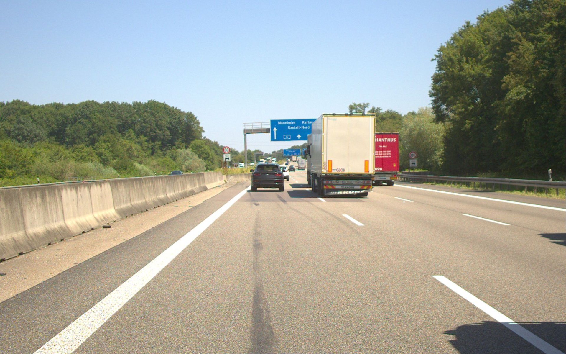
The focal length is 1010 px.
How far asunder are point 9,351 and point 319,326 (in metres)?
2.94

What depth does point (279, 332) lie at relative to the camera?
30.4 ft

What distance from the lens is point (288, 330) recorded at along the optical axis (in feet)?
30.8

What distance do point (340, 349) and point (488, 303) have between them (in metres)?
3.18

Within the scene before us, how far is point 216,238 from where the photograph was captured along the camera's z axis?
2111cm

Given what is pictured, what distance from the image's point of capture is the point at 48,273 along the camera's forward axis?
14264 mm

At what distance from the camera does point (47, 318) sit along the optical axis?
32.9 feet

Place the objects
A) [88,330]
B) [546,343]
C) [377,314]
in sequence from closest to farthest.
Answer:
[546,343] → [88,330] → [377,314]

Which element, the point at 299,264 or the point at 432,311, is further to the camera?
the point at 299,264

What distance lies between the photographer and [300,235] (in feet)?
72.2

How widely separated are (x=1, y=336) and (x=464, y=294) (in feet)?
18.1

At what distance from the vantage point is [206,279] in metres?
13.6

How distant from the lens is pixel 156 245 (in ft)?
62.8

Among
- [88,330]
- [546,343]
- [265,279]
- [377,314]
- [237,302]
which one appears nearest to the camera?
[546,343]

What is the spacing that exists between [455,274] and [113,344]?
22.4 feet

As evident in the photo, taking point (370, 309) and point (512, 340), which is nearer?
point (512, 340)

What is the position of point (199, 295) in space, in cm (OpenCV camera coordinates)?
(-96, 142, 1189)

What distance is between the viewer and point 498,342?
8.69 metres

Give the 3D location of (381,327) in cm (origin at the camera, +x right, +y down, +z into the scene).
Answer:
(95, 145, 958)

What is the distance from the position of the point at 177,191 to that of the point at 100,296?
32168mm

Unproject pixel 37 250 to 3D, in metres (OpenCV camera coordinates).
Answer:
(-4.32, 1.36, 17.94)

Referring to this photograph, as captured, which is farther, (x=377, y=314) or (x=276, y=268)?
(x=276, y=268)

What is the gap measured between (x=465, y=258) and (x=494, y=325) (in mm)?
6909
